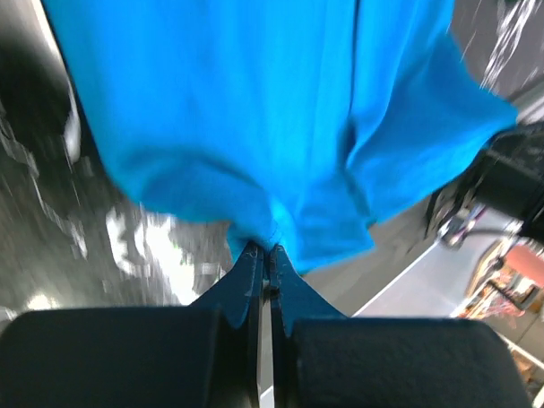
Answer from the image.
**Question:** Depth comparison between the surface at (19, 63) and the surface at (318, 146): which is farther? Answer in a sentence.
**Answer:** Depth comparison of the surface at (19, 63) and the surface at (318, 146): the farther is the surface at (318, 146).

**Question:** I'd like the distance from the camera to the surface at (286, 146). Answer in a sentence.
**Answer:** From the viewpoint of this photo, the surface at (286, 146) is 7.5 in away.

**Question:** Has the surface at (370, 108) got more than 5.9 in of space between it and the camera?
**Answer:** yes

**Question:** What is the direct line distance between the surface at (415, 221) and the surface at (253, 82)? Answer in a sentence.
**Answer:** The surface at (253, 82) lies at a distance from the surface at (415, 221) of about 10.4 in.

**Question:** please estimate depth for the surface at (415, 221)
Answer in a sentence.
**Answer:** The range from the camera to the surface at (415, 221) is 14.2 in.

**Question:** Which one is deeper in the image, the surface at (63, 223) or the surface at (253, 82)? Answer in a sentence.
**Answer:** Between the surface at (253, 82) and the surface at (63, 223), the one lying at greater depth is the surface at (253, 82).

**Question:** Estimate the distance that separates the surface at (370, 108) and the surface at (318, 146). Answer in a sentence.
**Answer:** Measured in 3D, the distance from the surface at (370, 108) to the surface at (318, 146) is 1.6 in.

